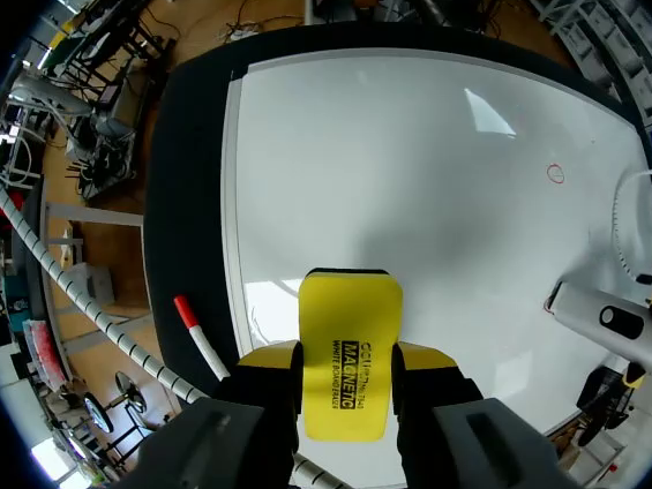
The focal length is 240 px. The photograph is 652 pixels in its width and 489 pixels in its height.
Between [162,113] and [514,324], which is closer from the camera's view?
[514,324]

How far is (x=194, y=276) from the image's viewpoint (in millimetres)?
237

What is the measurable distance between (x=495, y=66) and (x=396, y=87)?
0.527 feet

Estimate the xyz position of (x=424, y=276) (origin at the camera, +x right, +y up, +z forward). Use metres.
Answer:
(0.088, -0.029, 0.207)

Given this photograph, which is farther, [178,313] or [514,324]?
[178,313]

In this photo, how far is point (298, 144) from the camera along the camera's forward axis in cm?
21.9

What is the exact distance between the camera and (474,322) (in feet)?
0.658

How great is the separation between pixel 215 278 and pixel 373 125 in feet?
0.723

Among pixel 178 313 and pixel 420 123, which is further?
pixel 178 313

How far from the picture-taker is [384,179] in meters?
0.210

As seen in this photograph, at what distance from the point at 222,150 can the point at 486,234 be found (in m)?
0.285

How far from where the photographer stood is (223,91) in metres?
0.234

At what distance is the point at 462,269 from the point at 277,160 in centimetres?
20.4

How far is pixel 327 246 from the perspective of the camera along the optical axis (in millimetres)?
216

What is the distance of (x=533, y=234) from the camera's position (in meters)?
0.192

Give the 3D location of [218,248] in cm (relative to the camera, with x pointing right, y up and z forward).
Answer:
(-11.0, -0.4, 23.2)

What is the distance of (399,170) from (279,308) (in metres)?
0.170

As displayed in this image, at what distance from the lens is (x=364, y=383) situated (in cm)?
10.6

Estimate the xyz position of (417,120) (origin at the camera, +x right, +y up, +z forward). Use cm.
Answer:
(8.8, 12.3, 20.7)

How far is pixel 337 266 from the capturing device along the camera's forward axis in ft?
0.706

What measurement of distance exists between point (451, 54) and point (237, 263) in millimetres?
346
